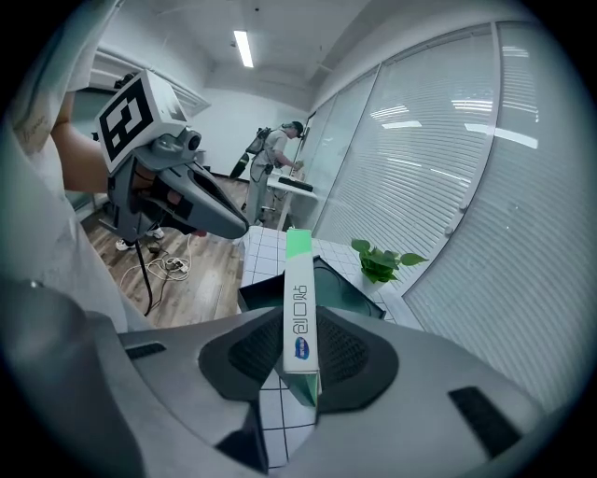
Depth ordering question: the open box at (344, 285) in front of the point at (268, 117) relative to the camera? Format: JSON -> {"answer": true}
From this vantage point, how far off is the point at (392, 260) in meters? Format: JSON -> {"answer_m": 0.34}
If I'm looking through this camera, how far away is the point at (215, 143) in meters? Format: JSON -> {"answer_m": 3.06}
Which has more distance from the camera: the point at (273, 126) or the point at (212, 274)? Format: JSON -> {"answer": "point at (273, 126)"}
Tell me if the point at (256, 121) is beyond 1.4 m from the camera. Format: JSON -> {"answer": true}
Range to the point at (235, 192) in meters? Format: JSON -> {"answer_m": 3.14}
